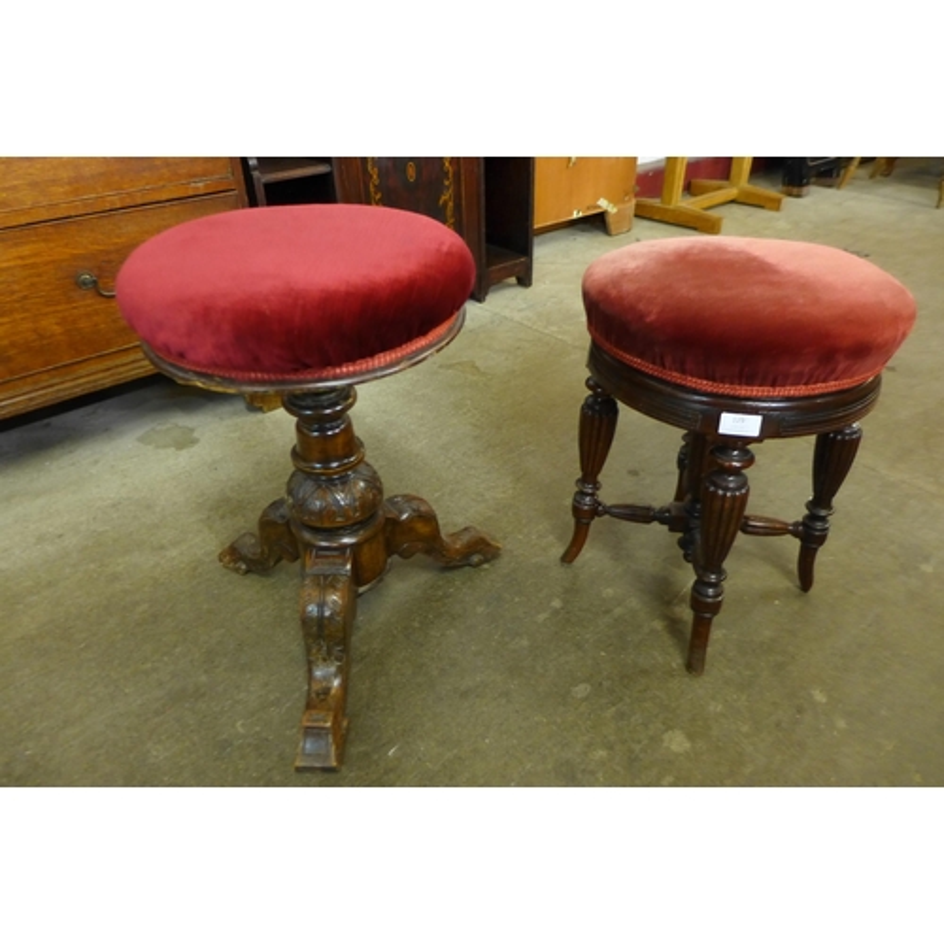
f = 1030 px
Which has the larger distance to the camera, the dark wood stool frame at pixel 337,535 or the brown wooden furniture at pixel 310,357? the dark wood stool frame
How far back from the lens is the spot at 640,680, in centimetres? 124.6 centimetres
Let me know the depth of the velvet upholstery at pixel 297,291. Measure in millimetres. 940 millimetres
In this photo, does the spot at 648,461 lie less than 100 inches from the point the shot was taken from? yes
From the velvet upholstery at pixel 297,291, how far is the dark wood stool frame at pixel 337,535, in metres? 0.381 metres
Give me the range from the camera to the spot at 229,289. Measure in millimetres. 950 millimetres
